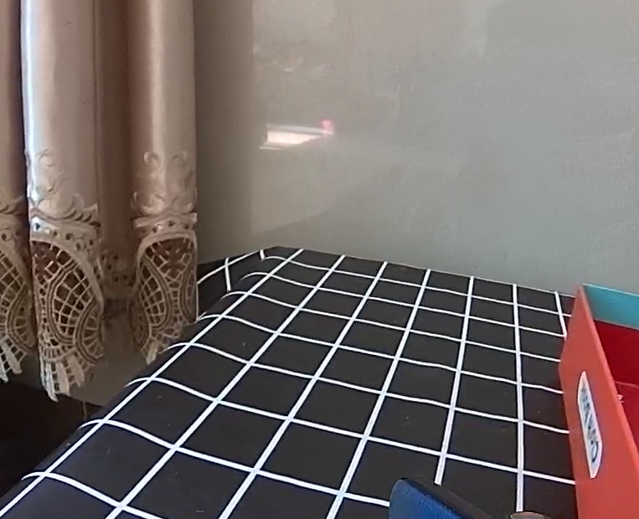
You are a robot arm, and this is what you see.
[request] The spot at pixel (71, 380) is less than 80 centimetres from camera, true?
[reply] yes
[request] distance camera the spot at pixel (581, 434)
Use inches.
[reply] 10.5 inches
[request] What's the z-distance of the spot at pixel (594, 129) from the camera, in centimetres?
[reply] 52.7 centimetres
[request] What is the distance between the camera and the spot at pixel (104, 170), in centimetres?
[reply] 53.8 centimetres
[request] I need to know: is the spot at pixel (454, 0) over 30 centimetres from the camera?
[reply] yes
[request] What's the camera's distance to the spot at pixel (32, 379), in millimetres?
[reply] 544 millimetres
